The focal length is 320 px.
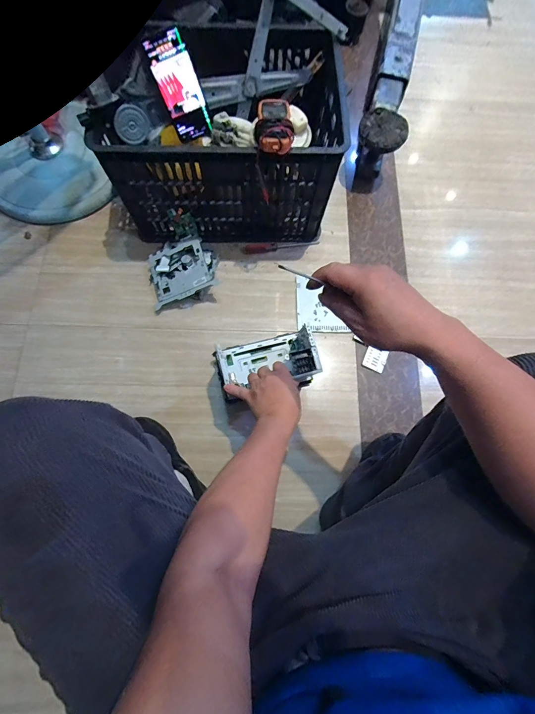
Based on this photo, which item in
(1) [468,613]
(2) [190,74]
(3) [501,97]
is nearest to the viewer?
(1) [468,613]

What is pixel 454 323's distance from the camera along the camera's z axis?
0.31 meters

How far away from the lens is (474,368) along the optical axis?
0.29m

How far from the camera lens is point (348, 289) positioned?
31.8 cm

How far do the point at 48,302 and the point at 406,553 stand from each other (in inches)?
36.70

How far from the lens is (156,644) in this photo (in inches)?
8.70

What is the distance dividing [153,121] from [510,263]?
97.8cm

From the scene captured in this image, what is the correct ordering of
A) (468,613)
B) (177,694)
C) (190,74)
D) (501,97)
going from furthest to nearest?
1. (501,97)
2. (190,74)
3. (468,613)
4. (177,694)

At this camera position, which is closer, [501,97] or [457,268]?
[457,268]

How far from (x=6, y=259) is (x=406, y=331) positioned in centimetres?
102.9

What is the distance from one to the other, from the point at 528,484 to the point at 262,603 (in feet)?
0.94

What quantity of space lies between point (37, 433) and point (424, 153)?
117.2cm

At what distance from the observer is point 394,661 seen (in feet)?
0.94

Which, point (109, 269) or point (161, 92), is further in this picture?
point (109, 269)

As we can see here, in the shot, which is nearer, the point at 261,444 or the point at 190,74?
the point at 261,444

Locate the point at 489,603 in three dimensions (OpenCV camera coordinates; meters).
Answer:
(0.215, 0.238, 0.312)

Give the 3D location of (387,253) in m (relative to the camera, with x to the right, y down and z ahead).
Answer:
(0.329, -0.284, 0.881)

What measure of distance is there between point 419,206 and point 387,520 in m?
0.88

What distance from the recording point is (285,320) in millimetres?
807

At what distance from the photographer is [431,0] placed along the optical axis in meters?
1.16

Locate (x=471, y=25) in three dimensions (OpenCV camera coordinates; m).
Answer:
(0.712, -1.156, 1.123)

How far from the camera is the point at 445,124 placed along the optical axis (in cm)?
104.0

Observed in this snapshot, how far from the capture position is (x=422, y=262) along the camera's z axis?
87.5 centimetres
